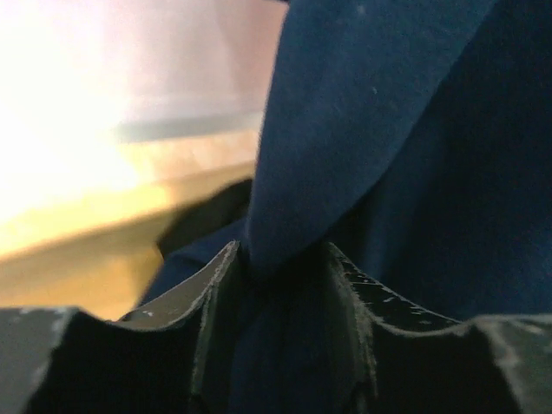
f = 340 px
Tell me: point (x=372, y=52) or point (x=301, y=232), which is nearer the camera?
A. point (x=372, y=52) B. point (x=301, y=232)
A.
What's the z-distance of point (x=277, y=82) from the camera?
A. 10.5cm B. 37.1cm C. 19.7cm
A.
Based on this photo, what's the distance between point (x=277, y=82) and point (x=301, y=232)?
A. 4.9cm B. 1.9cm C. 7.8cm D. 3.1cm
A.
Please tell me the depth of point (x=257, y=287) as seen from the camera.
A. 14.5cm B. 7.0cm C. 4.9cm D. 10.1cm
A.
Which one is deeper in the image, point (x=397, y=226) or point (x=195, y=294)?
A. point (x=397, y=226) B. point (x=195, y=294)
A.
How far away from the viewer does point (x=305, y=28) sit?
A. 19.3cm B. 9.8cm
B.
